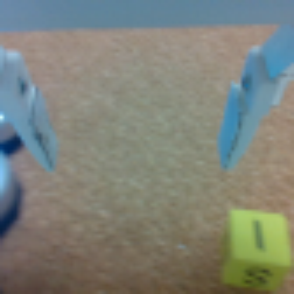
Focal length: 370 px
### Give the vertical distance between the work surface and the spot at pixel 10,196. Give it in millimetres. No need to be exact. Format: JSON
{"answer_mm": 21}

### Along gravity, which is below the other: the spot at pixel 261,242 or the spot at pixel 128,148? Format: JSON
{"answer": "spot at pixel 128,148"}

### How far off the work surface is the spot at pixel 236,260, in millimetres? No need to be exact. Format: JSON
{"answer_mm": 22}

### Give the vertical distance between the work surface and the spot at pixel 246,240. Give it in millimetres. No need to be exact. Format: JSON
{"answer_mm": 25}

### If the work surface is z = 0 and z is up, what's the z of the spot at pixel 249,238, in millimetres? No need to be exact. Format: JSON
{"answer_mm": 25}

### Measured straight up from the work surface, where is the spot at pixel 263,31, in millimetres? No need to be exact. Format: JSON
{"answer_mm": 0}

